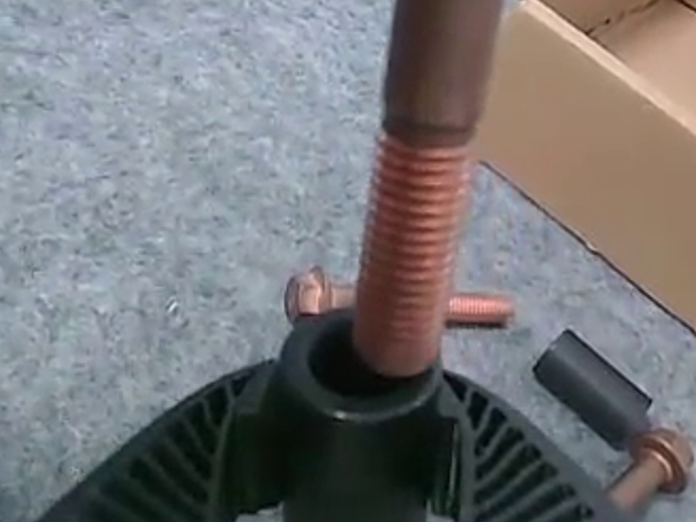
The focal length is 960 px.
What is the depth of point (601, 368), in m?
0.292
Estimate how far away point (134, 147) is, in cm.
31.4
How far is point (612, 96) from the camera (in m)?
0.307
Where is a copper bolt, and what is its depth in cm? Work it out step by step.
Pixel: (663, 457)
Opposite edges: (630, 463), (686, 487)
Apparent size = √((686 - 630)² + (487 - 463)²) = 61 px
Real size ≈ 1.8 cm
Distance from the camera = focal length · real size / apparent size = 960 · 1.8 / 61 = 28.3 cm
